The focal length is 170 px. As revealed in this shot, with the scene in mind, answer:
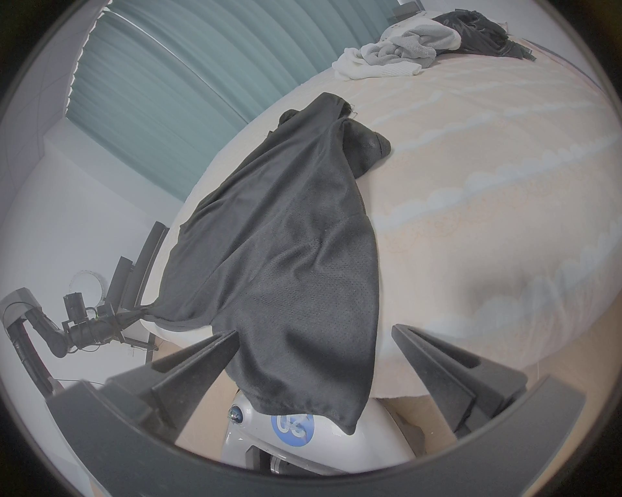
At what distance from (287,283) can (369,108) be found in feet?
0.88

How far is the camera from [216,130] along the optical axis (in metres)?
1.37

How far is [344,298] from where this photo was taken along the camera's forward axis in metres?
0.10

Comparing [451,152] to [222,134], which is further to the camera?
[222,134]

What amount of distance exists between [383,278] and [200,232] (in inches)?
15.17

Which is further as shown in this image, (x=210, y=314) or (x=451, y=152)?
(x=210, y=314)

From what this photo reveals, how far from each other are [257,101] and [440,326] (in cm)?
183.6

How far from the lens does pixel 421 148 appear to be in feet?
0.39

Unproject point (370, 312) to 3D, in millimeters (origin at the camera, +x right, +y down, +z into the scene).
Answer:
(34, 36, 88)

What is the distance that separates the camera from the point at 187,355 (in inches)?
2.16

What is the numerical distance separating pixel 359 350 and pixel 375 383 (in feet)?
0.07

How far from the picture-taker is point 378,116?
17.8cm

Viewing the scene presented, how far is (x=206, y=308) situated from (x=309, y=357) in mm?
161

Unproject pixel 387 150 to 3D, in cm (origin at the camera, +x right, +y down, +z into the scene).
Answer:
(7.2, -9.1, 13.6)

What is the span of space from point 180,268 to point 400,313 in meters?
0.44

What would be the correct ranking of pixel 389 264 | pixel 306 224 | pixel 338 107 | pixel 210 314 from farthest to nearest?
pixel 338 107 → pixel 210 314 → pixel 306 224 → pixel 389 264

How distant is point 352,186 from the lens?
13.2 centimetres

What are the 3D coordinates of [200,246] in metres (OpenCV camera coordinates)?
(-0.223, -0.004, 0.300)

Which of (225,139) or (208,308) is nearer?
(208,308)

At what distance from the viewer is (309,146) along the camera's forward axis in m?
0.21

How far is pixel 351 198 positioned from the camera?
12.9 centimetres

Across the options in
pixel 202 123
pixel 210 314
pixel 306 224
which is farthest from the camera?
pixel 202 123

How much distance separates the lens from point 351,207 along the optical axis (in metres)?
0.13
